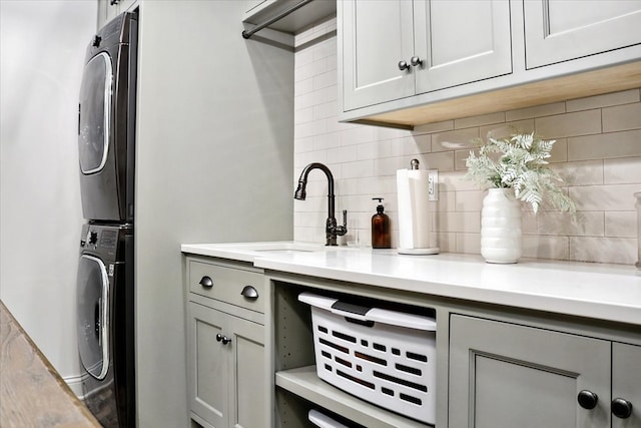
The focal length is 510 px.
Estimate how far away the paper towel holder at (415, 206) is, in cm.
188.2
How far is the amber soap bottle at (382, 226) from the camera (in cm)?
219.5
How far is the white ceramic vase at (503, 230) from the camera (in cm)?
155.5
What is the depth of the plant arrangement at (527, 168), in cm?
150.5
